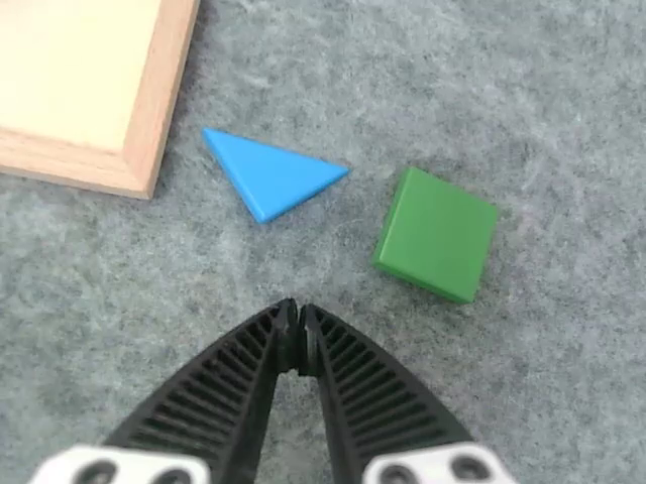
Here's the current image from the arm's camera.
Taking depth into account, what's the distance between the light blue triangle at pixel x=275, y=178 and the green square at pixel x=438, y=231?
Around 0.057 m, point to point.
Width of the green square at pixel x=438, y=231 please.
0.036 m wide.
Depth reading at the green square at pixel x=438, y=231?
Roughly 0.152 m from the viewpoint.
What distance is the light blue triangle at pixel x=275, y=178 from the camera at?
That's 0.144 m.
